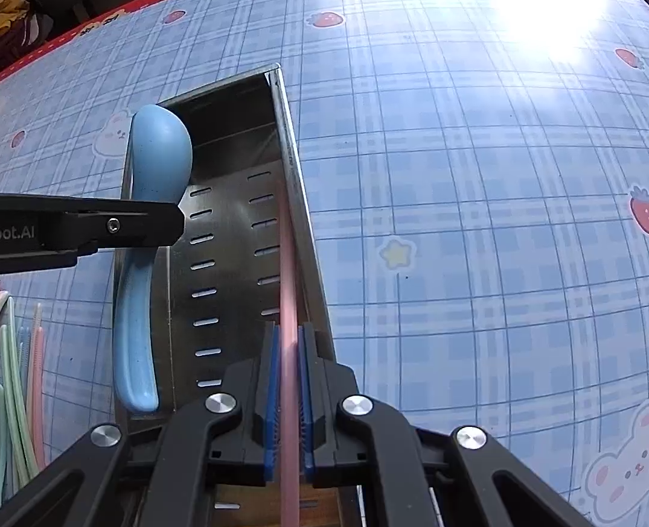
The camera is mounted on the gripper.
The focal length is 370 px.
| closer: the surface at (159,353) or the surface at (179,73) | the surface at (159,353) |
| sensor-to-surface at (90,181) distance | 24.0 centimetres |
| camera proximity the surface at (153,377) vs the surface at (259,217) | the surface at (153,377) |
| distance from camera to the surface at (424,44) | 22.9 centimetres |
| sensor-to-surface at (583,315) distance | 15.1 centimetres |
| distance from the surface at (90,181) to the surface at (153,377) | 19.0 centimetres |
